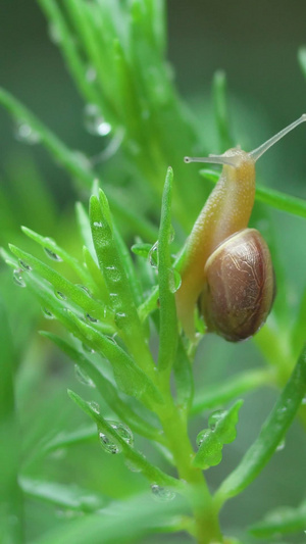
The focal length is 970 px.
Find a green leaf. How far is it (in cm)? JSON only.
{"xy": [167, 284], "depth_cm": 10.1}
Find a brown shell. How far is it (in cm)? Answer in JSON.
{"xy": [238, 286], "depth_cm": 11.0}
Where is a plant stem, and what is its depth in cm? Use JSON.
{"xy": [191, 475], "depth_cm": 10.6}
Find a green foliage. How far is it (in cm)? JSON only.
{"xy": [216, 437], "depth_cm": 10.1}
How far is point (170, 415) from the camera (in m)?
0.106
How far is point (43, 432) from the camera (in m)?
0.120
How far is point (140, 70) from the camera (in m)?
0.141
